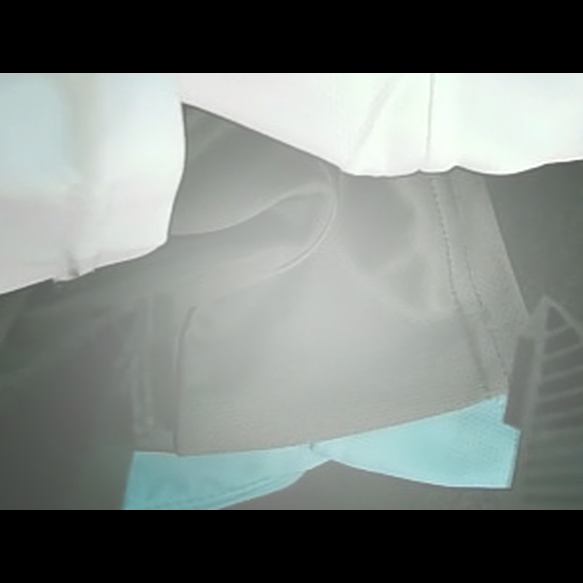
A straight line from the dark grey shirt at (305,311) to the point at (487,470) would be 7.7 centimetres long.
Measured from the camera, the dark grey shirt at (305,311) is 26.4 centimetres away.
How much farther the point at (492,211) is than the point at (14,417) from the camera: 17.3 centimetres.
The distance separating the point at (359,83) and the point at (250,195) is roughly 4.6 centimetres.
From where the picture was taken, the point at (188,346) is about 25.8 centimetres away.
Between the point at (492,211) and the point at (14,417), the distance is 20.2 centimetres.
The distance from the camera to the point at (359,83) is 20.3 centimetres.
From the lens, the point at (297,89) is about 19.8 centimetres away.
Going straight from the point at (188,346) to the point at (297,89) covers 9.2 centimetres.
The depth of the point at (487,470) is 28.3 centimetres.
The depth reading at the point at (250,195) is 23.2 centimetres.
